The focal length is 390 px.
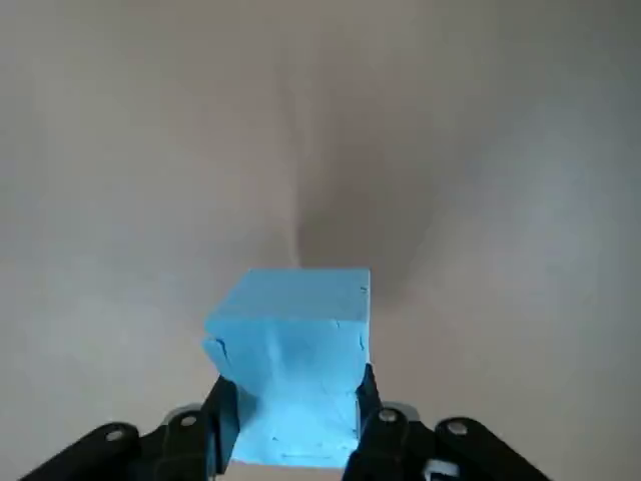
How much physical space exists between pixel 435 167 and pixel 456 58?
61 mm

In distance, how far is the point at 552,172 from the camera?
9.16 inches

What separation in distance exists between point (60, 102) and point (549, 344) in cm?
33.5

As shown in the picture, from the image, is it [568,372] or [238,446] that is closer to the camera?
[238,446]

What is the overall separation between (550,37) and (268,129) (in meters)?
0.166

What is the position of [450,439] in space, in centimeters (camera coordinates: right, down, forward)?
(3.2, 5.0, 9.7)

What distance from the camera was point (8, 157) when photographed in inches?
8.58

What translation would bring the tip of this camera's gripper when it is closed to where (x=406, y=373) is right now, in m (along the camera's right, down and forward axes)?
(0.065, 0.033, 0.104)

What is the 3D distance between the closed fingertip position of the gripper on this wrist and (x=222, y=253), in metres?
0.107

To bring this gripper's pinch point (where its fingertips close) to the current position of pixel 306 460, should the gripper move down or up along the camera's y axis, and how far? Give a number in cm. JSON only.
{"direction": "down", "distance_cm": 2.7}

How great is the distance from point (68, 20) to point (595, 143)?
0.998ft

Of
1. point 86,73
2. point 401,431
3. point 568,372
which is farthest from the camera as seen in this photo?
point 568,372

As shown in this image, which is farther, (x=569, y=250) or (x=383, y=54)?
(x=569, y=250)

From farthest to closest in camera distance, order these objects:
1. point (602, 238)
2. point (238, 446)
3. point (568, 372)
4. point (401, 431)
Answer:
1. point (568, 372)
2. point (602, 238)
3. point (238, 446)
4. point (401, 431)

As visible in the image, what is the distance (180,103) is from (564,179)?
230 millimetres

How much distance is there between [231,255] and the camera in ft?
0.774

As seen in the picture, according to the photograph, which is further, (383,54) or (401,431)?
(383,54)

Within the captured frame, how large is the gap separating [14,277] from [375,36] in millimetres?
255

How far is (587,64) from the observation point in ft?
0.720

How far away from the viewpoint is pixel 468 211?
0.236 metres

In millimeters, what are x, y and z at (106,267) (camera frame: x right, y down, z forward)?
(-131, 15, 235)

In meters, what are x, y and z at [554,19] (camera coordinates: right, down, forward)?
(0.129, -0.123, 0.213)

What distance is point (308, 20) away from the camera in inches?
8.20

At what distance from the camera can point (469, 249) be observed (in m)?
0.241

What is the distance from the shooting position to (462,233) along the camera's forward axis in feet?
0.784

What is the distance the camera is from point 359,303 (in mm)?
134

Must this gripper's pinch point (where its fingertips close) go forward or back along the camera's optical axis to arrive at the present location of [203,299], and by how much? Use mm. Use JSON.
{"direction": "forward", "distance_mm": 86}
